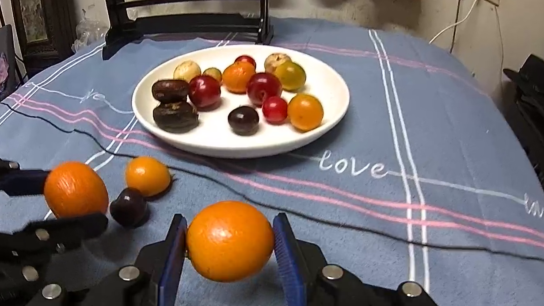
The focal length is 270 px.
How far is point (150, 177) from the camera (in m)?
0.217
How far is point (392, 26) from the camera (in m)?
0.872
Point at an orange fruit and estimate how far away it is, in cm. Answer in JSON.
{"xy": [229, 238], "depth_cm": 10.6}
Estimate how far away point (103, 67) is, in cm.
48.7
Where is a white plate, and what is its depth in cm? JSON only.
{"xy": [249, 146], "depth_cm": 21.8}
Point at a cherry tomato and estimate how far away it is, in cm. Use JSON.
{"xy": [273, 106], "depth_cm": 27.7}
